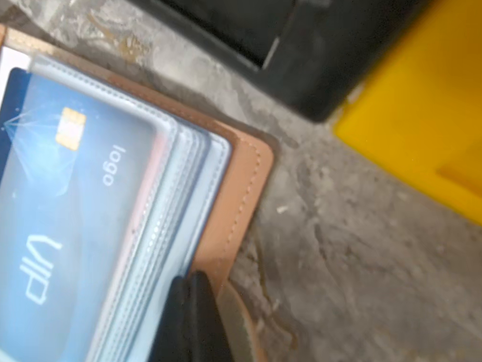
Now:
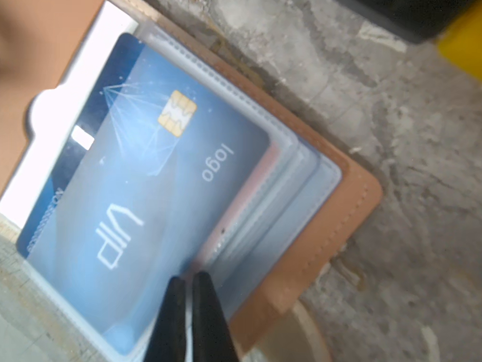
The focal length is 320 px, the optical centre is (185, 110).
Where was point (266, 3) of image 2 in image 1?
[197, 65]
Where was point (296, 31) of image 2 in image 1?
[225, 93]
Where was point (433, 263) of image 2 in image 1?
[358, 321]
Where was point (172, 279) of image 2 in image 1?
moved
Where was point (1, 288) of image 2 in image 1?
out of view
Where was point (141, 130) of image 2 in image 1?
moved
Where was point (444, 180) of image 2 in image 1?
[364, 239]
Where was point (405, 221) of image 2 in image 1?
[331, 279]
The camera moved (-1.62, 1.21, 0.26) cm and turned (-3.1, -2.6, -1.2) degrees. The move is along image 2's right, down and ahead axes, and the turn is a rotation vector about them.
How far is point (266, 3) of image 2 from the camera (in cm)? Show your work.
Match in image 1: (197, 65)
Lens distortion: small, but non-square pixels can throw off triangulation
Depth by eye ~ 9.8 cm
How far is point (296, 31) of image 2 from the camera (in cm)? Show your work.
Match in image 1: (225, 93)
Lens distortion: small
Corrected for the turn = (225, 93) rotated by (3.1, 2.6, 1.2) degrees = (241, 76)
Disparity in x = 241 - 296 = -55 px
Pixels from centre = 241 - 185 = 56 px
Depth = (focal length * move right - pixels from centre * move ahead) / disparity = (320 * (-1.62) - 56 * 0.26) / (-55) = (-518.4 - 14.56) / (-55) = -532.96 / (-55) = 9.7 cm
